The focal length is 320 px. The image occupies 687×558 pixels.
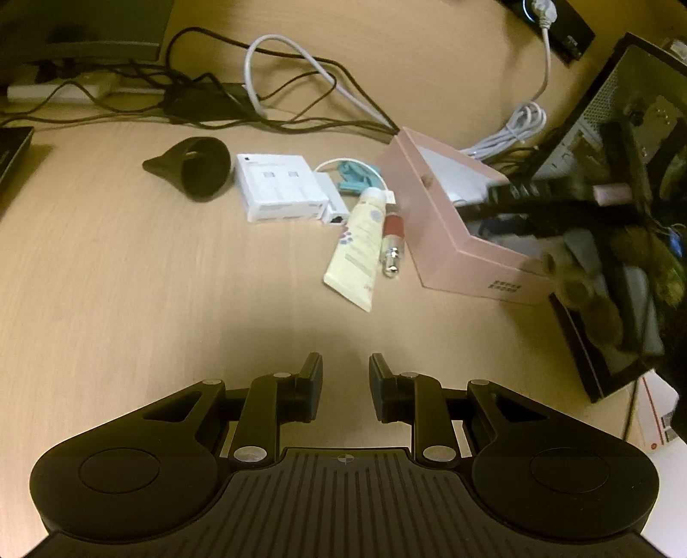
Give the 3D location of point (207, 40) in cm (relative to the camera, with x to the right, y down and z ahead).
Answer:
(-17.8, -30.7, 29.5)

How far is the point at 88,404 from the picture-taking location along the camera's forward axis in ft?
0.407

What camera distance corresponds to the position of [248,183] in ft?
0.817

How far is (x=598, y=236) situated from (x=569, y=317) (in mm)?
221

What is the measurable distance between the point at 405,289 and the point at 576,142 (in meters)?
0.418

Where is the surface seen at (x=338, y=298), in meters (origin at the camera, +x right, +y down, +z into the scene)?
(-0.007, 0.012, 0.248)

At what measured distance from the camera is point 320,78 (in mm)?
374

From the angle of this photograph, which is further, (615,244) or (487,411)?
(615,244)

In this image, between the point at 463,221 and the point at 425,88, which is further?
the point at 425,88

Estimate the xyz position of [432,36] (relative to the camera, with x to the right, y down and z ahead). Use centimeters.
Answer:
(11.7, -33.8, 33.6)

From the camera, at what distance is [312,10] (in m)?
0.293

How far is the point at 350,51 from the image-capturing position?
348 millimetres

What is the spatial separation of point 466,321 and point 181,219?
0.892ft

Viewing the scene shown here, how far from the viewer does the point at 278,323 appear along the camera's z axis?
0.213m

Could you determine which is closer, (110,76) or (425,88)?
(110,76)

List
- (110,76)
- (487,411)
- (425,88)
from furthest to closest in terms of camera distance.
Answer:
(425,88)
(110,76)
(487,411)

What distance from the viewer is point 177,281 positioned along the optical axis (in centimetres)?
19.6

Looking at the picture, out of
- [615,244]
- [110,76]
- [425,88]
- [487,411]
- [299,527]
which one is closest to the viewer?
[299,527]

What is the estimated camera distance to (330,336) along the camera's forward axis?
22.6 cm

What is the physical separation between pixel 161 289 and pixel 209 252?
1.88 inches

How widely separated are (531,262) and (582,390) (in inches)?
7.95

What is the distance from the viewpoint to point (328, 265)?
0.834 feet

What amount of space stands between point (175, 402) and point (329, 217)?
232 mm
